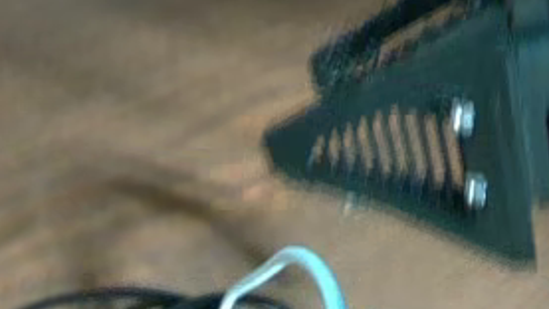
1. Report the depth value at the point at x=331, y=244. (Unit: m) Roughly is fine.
0.34 m from the camera.
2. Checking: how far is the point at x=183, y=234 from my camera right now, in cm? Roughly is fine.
Looks like 33 cm.
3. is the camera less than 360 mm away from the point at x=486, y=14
yes
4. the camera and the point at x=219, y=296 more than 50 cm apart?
no
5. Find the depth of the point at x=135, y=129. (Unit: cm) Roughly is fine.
It's roughly 34 cm from the lens.
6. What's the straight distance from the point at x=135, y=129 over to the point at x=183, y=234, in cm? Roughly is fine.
The distance is about 6 cm.
